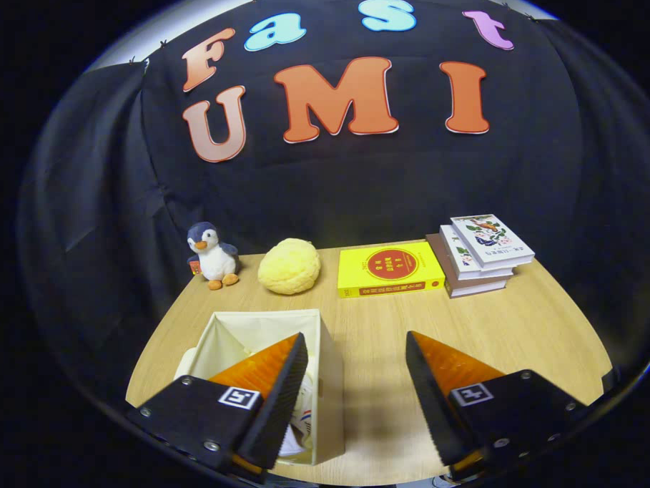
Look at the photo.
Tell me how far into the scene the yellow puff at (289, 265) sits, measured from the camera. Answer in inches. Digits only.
21.1
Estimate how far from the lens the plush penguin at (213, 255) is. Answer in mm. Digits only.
600
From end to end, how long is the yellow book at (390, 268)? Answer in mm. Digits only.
254
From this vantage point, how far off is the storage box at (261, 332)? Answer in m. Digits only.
0.334
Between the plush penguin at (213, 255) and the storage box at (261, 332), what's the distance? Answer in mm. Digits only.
394
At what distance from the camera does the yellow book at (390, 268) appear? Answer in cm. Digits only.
56.8
